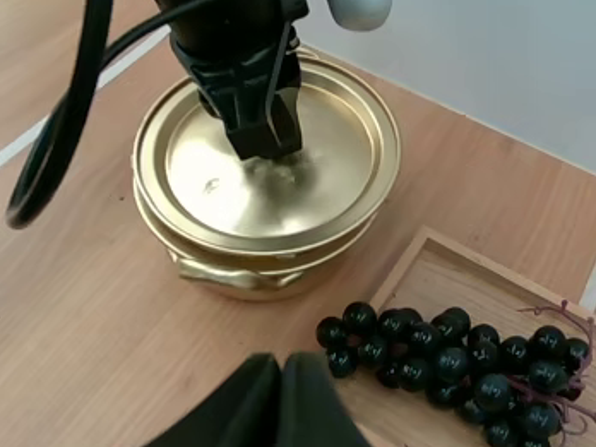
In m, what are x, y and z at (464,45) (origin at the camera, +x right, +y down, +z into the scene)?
(0.137, -0.146, 0.533)

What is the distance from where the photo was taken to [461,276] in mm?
473

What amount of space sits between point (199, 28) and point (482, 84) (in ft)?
1.015

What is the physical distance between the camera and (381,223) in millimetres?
514

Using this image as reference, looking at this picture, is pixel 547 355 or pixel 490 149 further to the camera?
pixel 490 149

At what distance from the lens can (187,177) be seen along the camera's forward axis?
43.5cm

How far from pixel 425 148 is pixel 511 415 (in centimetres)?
24.8

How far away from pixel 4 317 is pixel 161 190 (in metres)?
0.144

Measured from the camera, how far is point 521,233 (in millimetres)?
508

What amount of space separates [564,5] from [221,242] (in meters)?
0.294

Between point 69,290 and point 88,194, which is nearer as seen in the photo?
point 69,290

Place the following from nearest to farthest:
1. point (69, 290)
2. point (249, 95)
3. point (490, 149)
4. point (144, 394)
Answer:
point (249, 95) → point (144, 394) → point (69, 290) → point (490, 149)

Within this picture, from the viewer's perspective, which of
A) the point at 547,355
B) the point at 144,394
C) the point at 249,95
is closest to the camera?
the point at 249,95

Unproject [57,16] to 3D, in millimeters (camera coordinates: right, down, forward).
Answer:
(-231, -200, 658)

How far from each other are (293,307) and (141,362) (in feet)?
0.348

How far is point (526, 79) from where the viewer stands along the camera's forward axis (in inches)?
20.48

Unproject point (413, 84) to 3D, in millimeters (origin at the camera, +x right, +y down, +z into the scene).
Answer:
(105, -126, 596)

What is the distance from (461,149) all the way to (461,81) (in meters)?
0.059

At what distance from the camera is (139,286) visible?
18.86 inches

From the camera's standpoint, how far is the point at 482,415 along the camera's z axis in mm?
389

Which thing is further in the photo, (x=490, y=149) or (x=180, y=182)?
(x=490, y=149)

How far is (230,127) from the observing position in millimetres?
328

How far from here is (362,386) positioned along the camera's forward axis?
0.425 m
